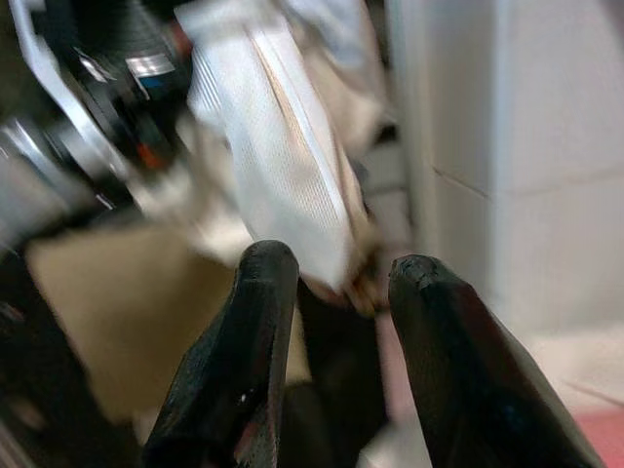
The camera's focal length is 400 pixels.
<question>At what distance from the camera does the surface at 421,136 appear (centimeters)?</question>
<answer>43.8</answer>
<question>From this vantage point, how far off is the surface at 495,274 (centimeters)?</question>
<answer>36.3</answer>
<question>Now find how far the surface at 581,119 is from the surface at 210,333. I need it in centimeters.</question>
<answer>36.0</answer>
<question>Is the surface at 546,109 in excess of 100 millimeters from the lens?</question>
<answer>yes</answer>
